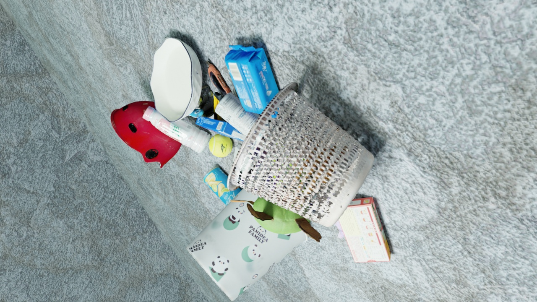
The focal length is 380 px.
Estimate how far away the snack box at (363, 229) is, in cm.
79.3
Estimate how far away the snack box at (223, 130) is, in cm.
95.6
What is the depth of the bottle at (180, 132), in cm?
112.9
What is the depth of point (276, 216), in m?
0.759
